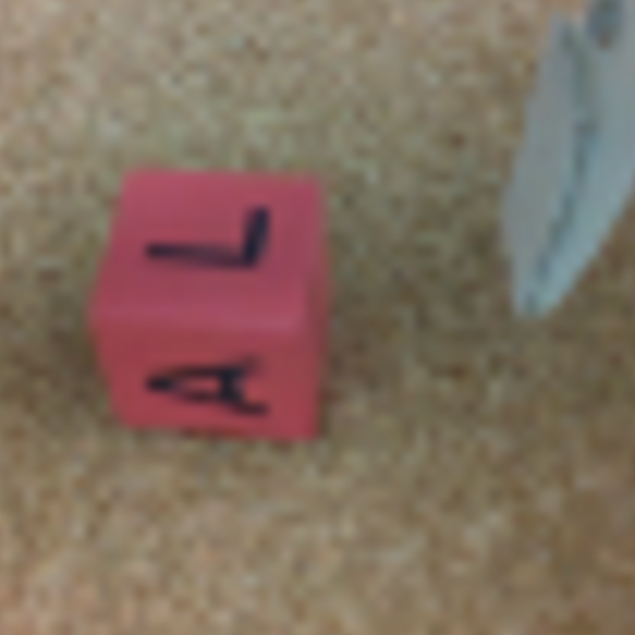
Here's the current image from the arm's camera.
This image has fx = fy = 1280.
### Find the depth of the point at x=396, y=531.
Roughly 219 millimetres.

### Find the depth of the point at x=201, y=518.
Roughly 223 millimetres.

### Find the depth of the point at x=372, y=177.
Roughly 266 millimetres.

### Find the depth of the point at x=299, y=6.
Roughly 298 millimetres.

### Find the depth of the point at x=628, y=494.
Roughly 220 millimetres.

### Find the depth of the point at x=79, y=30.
Roughly 298 millimetres.

